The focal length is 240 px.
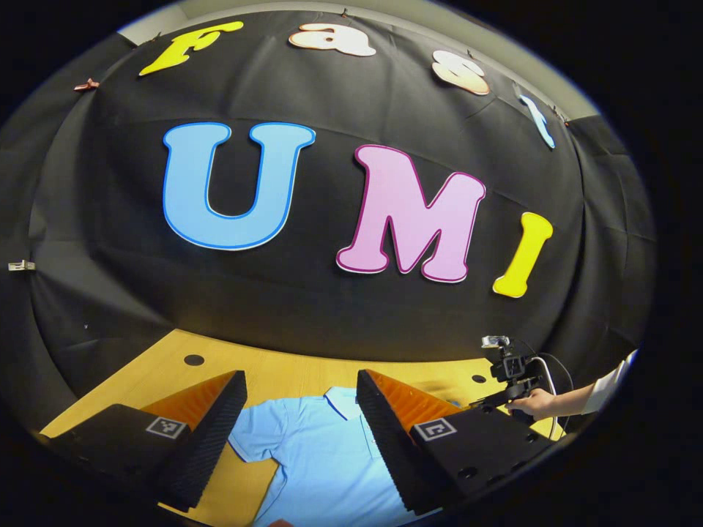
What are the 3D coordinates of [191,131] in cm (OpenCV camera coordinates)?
(-32.5, -33.4, 34.5)

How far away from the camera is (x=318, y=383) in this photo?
513 millimetres

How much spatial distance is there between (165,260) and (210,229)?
0.160 metres

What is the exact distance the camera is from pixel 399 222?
1.624 ft

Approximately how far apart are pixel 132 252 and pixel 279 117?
510mm

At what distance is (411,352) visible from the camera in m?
0.652

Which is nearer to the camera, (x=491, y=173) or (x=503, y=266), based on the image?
(x=491, y=173)

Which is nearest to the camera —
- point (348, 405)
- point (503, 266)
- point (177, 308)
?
point (348, 405)

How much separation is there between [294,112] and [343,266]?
15.46 inches

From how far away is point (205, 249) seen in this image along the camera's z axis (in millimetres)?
440

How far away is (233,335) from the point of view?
57.2 centimetres

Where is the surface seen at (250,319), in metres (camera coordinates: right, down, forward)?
(-0.250, 0.162, 0.545)

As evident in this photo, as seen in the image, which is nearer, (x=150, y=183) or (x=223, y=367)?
(x=150, y=183)

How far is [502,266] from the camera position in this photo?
0.577 m

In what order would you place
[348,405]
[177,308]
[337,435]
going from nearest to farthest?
[337,435] → [348,405] → [177,308]

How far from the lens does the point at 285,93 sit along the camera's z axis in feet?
1.206

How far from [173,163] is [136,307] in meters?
0.461

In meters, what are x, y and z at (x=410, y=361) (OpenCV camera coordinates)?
(0.195, 0.340, 0.668)

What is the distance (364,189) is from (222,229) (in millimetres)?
306

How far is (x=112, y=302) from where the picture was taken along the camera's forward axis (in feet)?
1.253

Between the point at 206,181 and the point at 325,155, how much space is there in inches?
9.85

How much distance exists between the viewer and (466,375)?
62.6 centimetres
